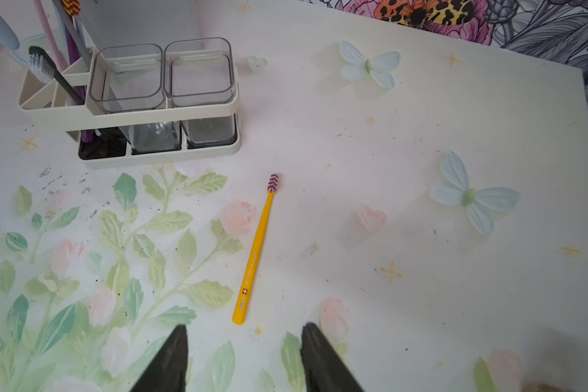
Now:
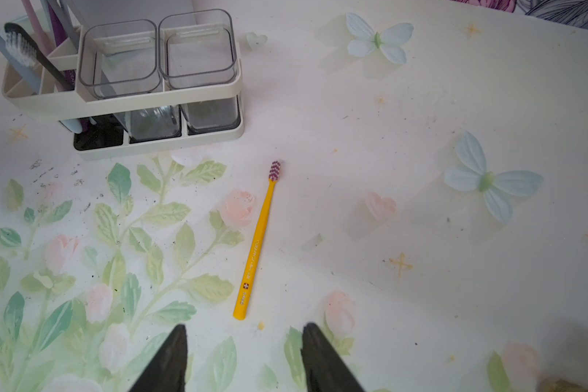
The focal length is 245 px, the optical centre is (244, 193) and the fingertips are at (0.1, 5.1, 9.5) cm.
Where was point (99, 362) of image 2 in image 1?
[100, 365]
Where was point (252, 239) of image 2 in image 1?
[251, 246]
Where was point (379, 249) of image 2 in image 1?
[370, 259]
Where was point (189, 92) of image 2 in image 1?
[189, 110]
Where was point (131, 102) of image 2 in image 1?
[136, 117]
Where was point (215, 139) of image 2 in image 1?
[215, 153]
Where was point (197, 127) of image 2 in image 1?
[196, 142]
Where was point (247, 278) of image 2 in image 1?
[246, 284]
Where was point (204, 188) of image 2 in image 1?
[206, 198]
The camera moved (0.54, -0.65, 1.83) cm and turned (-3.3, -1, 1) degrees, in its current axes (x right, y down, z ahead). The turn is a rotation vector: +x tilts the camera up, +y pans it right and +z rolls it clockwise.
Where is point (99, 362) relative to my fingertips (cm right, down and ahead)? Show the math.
In image 1: (100, 365)
Lens distortion: small
Corrected for the turn = (100, 365) rotated by (3.3, 1, -1) degrees = (114, 346)
Parallax in y = 346 - 362 = -16 px
Pixels from centre = 346 - 193 = 153 px
Depth = (focal length · move down - pixels from centre · move ahead) / parallax = (245 · (-0.65) - 153 · 1.83) / (-16) = (-159.25 - 279.99) / (-16) = -439.24 / (-16) = 27.5 cm
Right of the camera ≈ -16.3 cm
Down from the camera ≈ 17.7 cm
From the fingertips = (right, down, depth) - fingertips = (-16.3, 17.7, 27.5) - (0.1, 5.1, 9.5) = (-16.4, 12.6, 18.0) cm
Between the fingers? no
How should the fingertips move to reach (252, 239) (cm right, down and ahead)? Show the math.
In image 1: (251, 246)
Lens distortion: small
Corrected for the turn = (251, 246) rotated by (3.3, 1, -1) degrees = (256, 231)
Parallax in y = 231 - 239 = -8 px, too small to triangulate
Depth ≈ 29.9 cm
Right of the camera ≈ 1.0 cm
Down from the camera ≈ 5.1 cm
From the fingertips = (right, down, depth) - fingertips = (1.0, 5.1, 29.9) - (0.1, 5.1, 9.5) = (0.9, 0.0, 20.4) cm
Between the fingers? no
